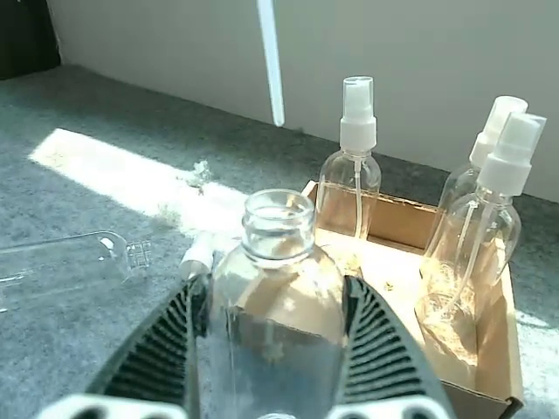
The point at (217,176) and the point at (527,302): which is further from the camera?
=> point at (217,176)
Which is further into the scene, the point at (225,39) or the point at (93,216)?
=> point at (225,39)
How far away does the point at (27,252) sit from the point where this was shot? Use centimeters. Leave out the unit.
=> 30.1
